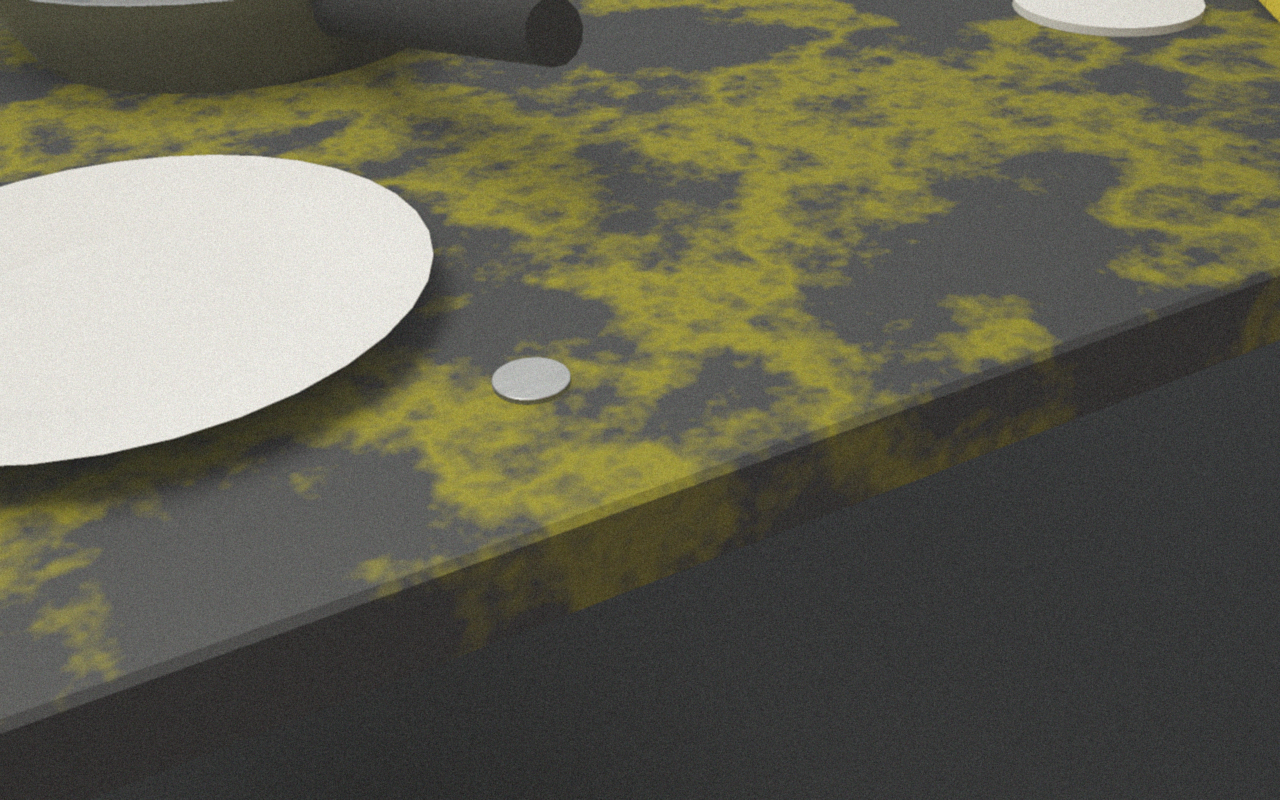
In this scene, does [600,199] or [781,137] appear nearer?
[600,199]

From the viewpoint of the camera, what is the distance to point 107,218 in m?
0.456

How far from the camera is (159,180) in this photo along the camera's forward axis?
470mm

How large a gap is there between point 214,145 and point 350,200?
111mm

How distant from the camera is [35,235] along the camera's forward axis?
1.463 feet

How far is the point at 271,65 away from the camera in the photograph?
574 mm

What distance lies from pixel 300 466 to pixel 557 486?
0.067m

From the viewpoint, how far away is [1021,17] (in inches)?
25.02

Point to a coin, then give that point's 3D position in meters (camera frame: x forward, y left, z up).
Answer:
(531, 381), at (0.373, 0.030, 0.005)

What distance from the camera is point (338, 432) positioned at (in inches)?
14.08

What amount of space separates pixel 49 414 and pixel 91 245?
0.358ft

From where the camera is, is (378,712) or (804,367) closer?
(804,367)

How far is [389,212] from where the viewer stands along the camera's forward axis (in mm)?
439

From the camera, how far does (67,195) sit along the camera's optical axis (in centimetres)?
46.2

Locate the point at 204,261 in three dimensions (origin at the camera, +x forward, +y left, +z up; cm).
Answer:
(43.6, 14.1, 4.5)

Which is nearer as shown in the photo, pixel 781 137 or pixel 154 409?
pixel 154 409

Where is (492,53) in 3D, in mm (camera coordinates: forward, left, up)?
(449, 49, 115)

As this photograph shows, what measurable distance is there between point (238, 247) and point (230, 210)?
0.83 inches
